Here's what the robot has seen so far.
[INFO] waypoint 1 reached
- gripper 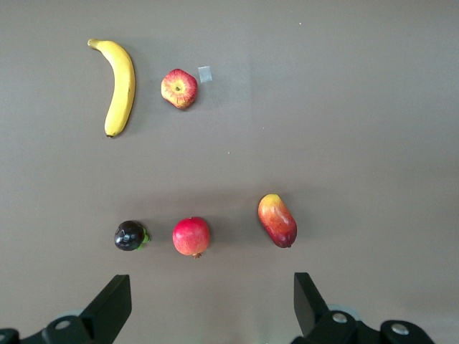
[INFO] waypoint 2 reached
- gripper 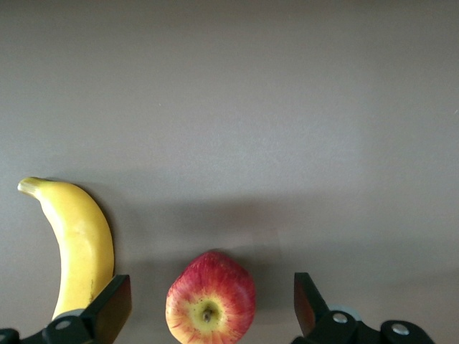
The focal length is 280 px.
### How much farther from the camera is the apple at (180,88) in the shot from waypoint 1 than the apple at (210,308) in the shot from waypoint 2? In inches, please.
12 in.

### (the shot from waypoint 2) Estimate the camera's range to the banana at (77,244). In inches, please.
9 in.

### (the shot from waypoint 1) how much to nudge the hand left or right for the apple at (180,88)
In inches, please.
Left by 3 in.

